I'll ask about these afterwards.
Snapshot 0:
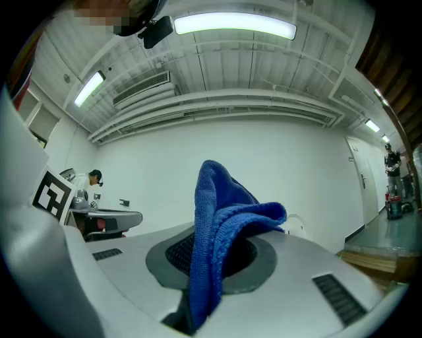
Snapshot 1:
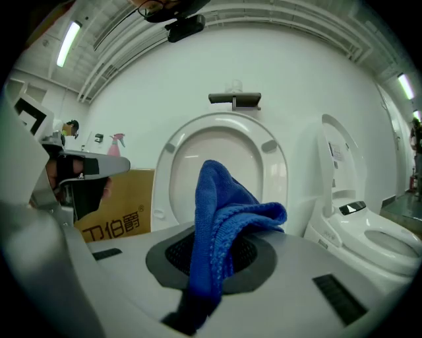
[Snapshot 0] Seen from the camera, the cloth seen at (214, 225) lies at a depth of 0.08 m.
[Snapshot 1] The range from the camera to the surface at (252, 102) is 0.52 m.
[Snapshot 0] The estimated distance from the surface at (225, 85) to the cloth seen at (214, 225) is 2.13 m.
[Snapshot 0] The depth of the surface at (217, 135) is 1.68 m.
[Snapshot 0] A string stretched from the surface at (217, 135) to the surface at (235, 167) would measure 0.69 m.
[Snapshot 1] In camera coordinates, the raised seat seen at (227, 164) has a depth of 0.25 m.
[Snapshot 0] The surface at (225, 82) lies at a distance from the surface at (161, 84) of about 1.11 m.
